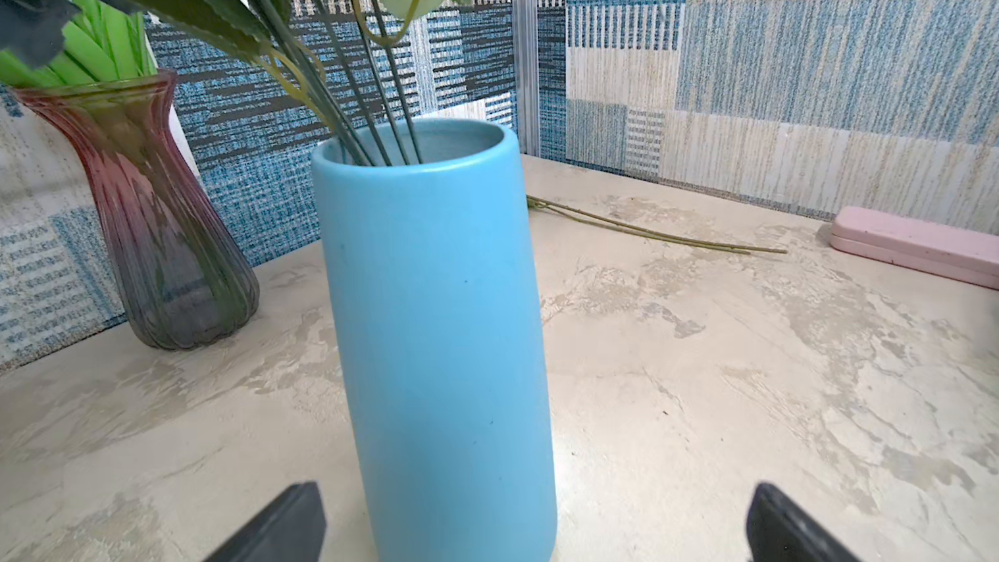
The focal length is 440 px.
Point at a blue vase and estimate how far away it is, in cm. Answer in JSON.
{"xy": [443, 365], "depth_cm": 15.4}
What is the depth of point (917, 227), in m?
0.50
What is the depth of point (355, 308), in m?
0.15
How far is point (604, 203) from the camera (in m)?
0.67
